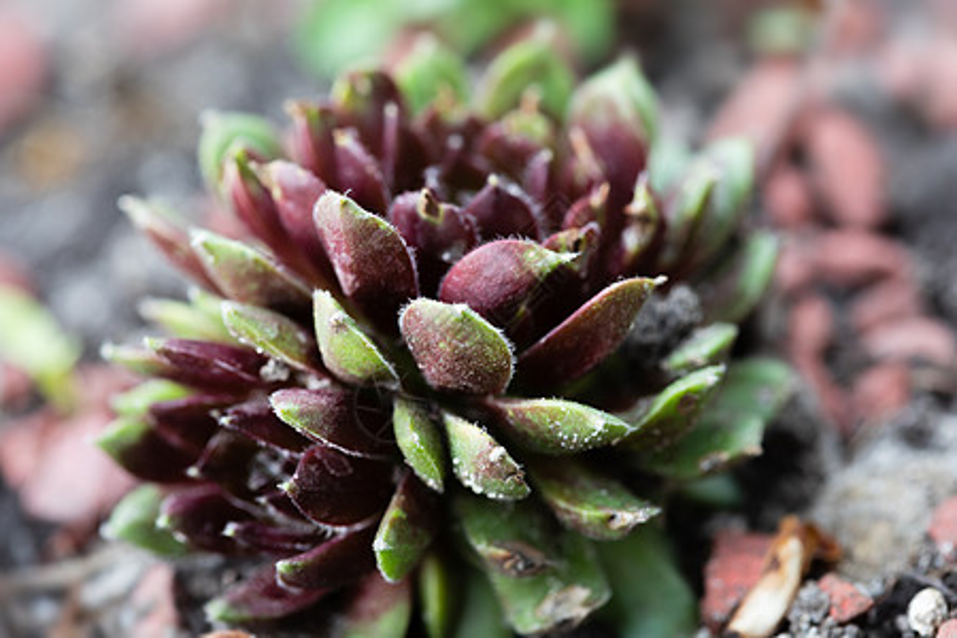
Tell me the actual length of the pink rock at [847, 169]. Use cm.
1.2 cm

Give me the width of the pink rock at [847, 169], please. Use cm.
0.7 cm

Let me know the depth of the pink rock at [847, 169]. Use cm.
15.4 cm

